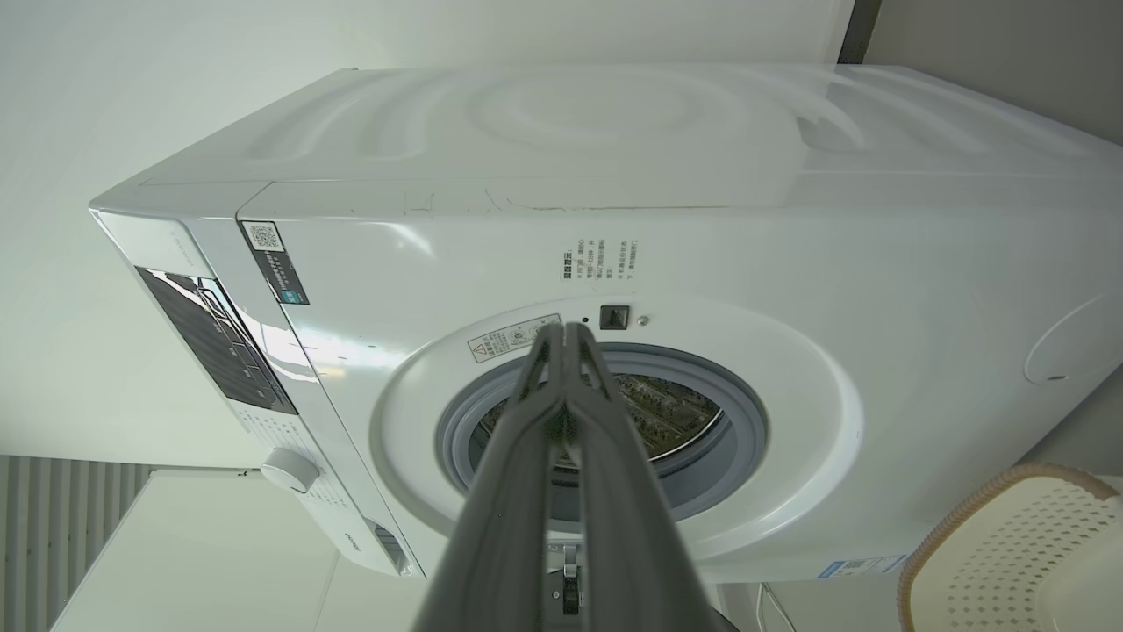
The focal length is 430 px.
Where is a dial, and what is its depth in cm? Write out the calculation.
Location: (290, 470)
Endpoints: (267, 457), (313, 484)
Span in the image = √((313 − 267)² + (484 − 457)²) = 53 px
Real span ≈ 5.4 cm
Distance = focal length × real span / span in the image = 430 × 5.4 / 53 = 43.8 cm
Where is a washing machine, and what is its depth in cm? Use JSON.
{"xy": [790, 227], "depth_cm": 27.2}
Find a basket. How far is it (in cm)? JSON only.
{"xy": [1026, 545], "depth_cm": 40.4}
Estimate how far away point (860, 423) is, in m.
0.393
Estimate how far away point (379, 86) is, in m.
0.551
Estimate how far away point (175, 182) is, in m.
0.308
